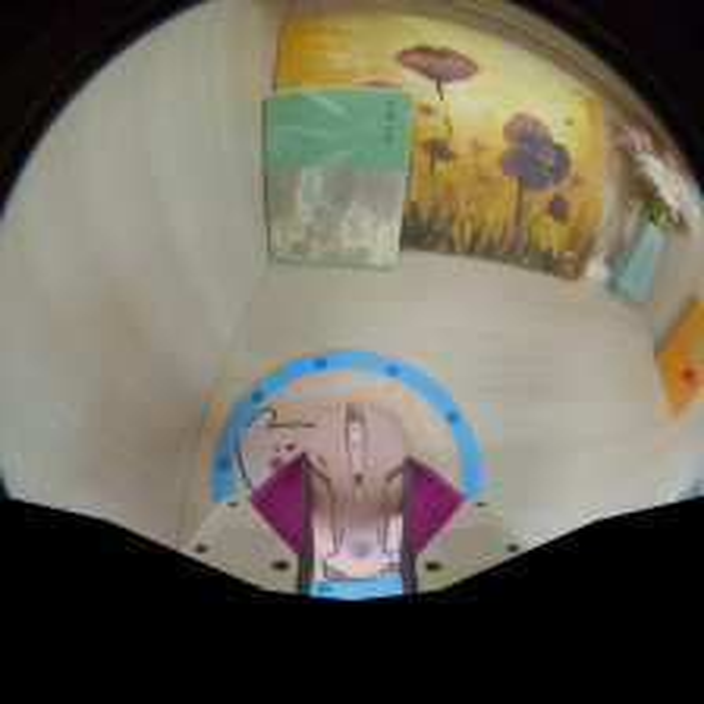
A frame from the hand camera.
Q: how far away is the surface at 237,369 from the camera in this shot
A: Its depth is about 252 mm.
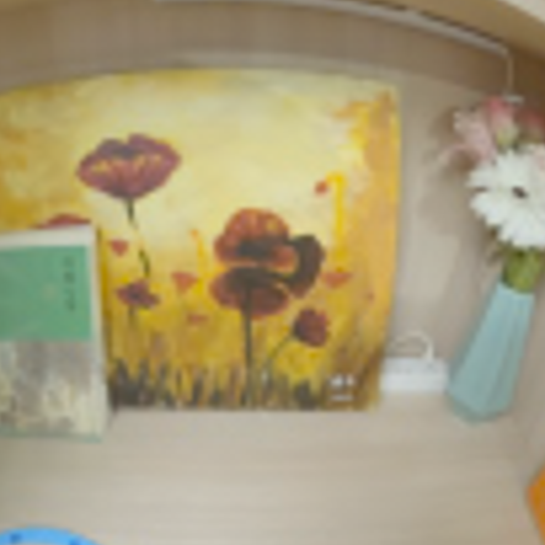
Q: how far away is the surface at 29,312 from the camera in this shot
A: Its depth is about 452 mm.
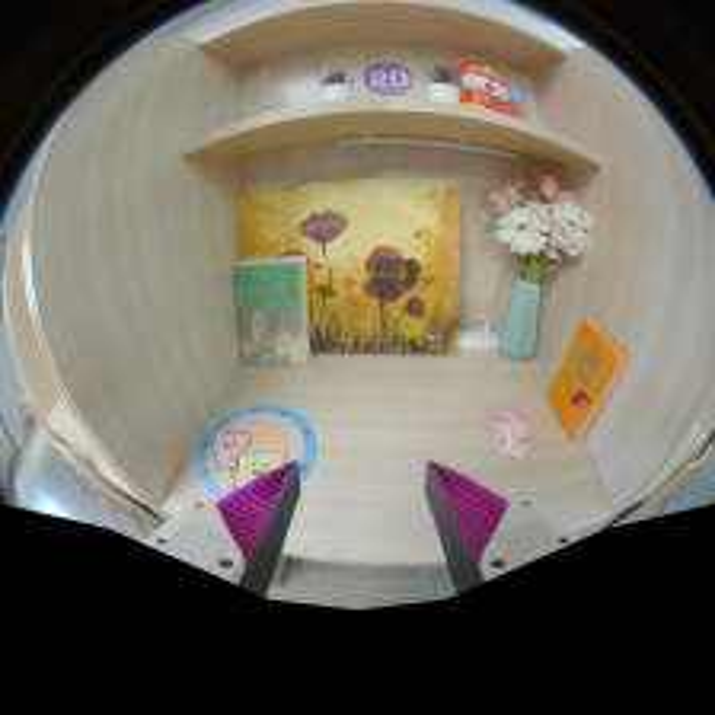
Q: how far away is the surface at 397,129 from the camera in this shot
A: Its depth is about 389 mm.
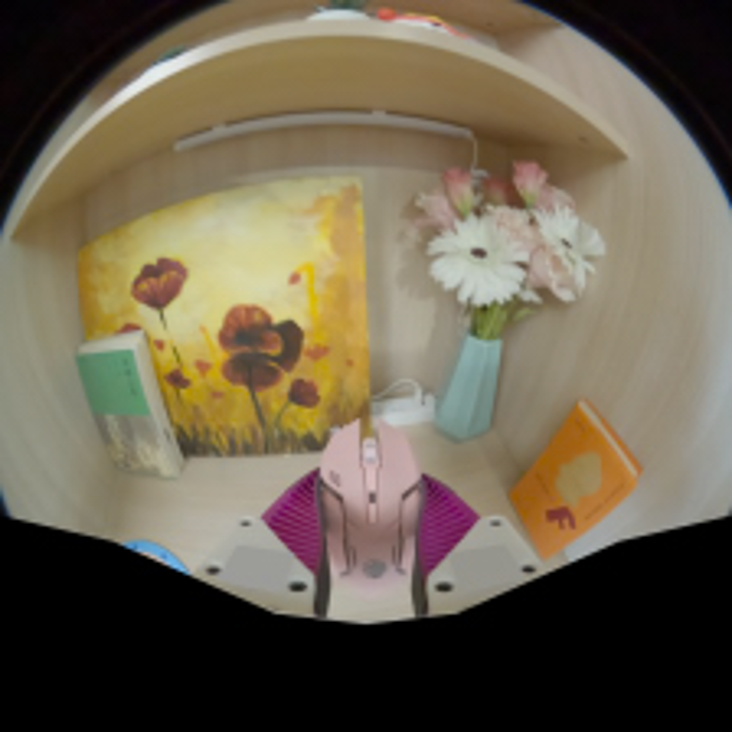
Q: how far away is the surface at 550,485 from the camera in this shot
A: Its depth is about 285 mm.
